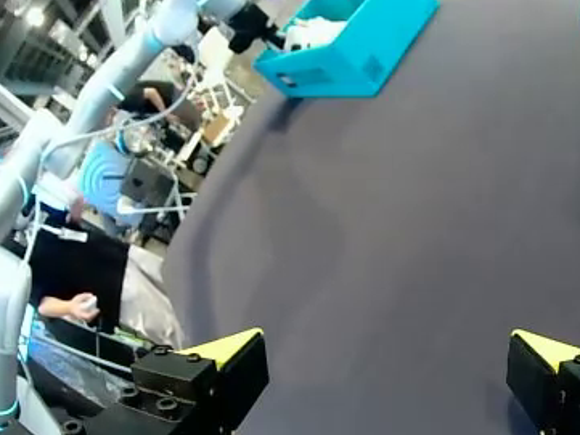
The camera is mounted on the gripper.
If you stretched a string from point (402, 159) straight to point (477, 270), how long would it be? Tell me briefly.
21.4 cm or so.
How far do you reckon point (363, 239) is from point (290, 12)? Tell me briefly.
Somewhere around 487.7 cm.
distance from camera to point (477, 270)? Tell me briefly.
Close to 31.3 cm.
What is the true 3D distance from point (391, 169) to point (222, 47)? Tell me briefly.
Best guess: 296.9 cm.
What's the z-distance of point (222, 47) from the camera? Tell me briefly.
288.9 cm.
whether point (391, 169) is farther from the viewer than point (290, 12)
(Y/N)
N.
